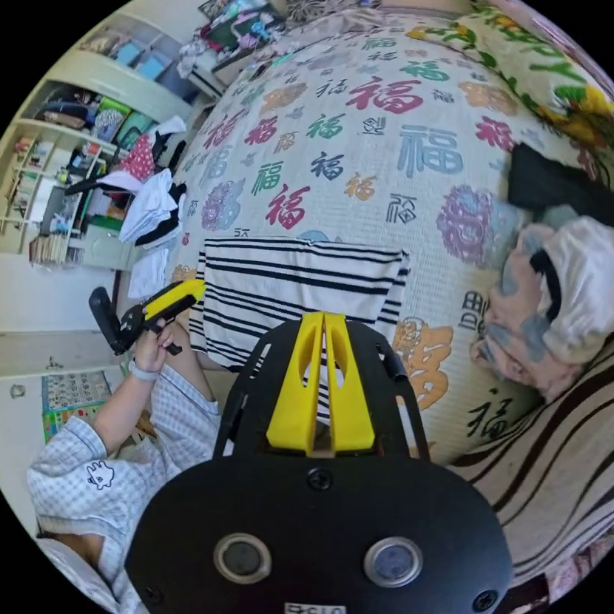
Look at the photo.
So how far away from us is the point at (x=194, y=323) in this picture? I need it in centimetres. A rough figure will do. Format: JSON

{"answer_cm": 58}

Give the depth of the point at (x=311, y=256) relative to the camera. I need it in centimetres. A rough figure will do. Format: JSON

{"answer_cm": 41}

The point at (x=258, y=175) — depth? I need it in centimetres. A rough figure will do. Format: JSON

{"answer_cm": 50}

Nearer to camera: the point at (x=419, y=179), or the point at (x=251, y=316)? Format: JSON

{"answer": "point at (x=419, y=179)"}

